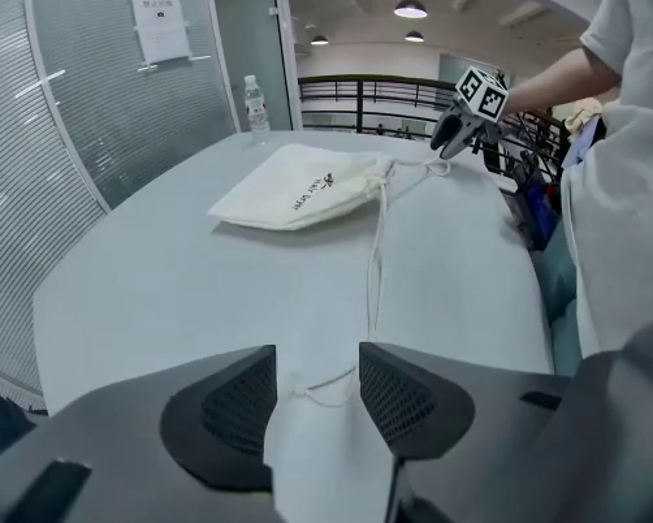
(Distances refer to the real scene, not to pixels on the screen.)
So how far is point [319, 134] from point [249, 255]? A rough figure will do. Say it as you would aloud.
fifty-eight centimetres
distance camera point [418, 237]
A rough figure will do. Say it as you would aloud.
twenty-five centimetres
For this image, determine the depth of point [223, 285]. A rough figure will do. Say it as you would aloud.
twenty-one centimetres
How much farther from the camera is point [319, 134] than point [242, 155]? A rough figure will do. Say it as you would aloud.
eight centimetres
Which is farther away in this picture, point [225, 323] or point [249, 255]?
point [249, 255]
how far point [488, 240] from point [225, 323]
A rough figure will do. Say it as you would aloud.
thirty-five centimetres
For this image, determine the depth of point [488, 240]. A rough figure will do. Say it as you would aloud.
twenty-four centimetres
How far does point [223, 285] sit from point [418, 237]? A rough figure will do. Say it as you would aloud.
twenty-five centimetres
